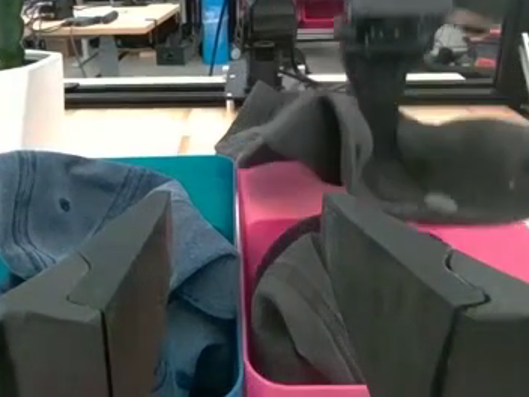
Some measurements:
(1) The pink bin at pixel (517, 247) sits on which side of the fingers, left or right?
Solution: Right, that's it.
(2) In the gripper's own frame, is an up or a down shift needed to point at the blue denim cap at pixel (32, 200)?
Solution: Shift down.
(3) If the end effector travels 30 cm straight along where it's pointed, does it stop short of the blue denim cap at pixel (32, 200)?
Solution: no
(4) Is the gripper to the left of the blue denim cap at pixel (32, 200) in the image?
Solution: no
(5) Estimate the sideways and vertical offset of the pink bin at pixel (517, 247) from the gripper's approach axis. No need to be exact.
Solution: Shift 0.19 m right and 0.12 m down.
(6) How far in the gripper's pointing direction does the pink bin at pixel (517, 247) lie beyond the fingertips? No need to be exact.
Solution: Still 0.18 m.
